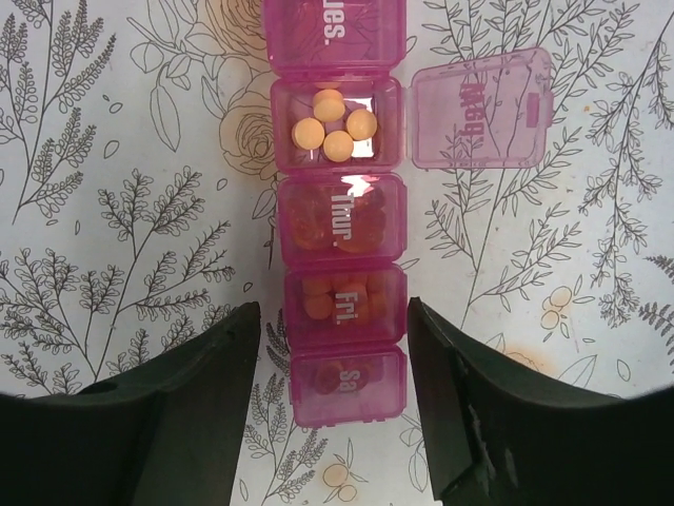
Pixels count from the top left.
Quick one: the point at (8, 253) or the point at (450, 366), which is farther out from the camera?
Answer:
the point at (8, 253)
Need the farther of the point at (64, 383) and the point at (171, 403) from the camera.
Answer:
the point at (64, 383)
So which is further, the point at (431, 97) or the point at (388, 347)?
Answer:
the point at (388, 347)
Is the point at (535, 143) nearer than 20 cm to the camera or not? Return a boolean.
Answer:
true
What's the 3D distance the point at (8, 253) to the point at (388, 347) in cm?
Answer:
13.2 cm
How distant is the point at (171, 403) from the point at (535, 143) in cm?
Answer:
9.6 cm
